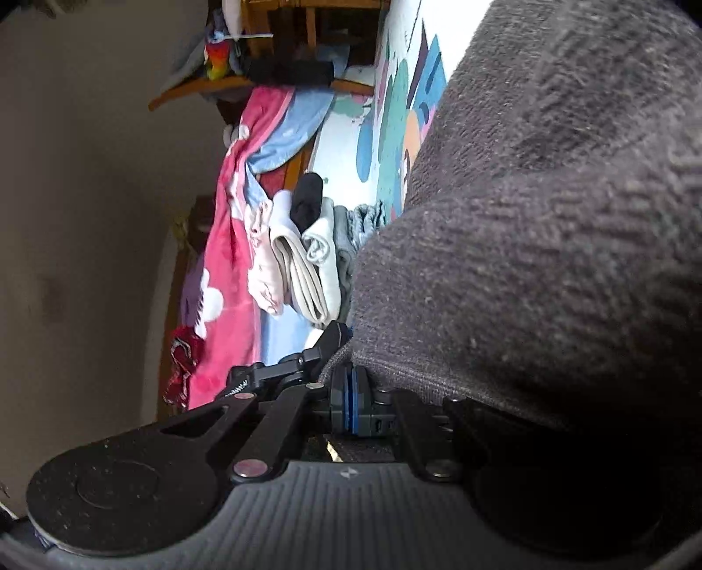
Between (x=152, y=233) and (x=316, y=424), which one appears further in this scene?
(x=152, y=233)

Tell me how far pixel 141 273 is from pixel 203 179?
138.1cm

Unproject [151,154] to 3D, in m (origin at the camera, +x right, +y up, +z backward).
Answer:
(-1.828, 1.312, -2.378)

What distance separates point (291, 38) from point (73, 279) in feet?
9.55

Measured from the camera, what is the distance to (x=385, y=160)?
58.2cm

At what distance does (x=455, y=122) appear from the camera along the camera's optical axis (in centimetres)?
14.6

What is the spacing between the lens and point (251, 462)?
5.6 centimetres

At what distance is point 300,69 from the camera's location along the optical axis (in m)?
0.88

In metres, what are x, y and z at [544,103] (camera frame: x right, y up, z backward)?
(0.058, 0.058, -0.072)

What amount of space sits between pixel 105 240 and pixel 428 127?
3527 millimetres

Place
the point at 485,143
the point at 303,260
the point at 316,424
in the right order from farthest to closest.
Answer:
1. the point at 303,260
2. the point at 485,143
3. the point at 316,424

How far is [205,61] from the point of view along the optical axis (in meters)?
0.91

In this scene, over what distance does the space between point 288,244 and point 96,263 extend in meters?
3.23

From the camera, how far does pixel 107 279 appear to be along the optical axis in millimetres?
2730

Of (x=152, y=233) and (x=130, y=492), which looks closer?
(x=130, y=492)

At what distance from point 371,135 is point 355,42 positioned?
534 mm

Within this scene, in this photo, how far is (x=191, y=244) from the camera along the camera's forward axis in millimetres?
3368

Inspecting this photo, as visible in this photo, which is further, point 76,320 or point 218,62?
point 76,320

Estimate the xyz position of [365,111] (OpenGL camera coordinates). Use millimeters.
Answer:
(55, 659, -1022)

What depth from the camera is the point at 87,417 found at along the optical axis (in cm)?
238.5

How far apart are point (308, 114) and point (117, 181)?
291.7 cm

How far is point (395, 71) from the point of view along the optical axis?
50.3 centimetres

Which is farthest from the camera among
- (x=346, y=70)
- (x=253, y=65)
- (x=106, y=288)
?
(x=106, y=288)
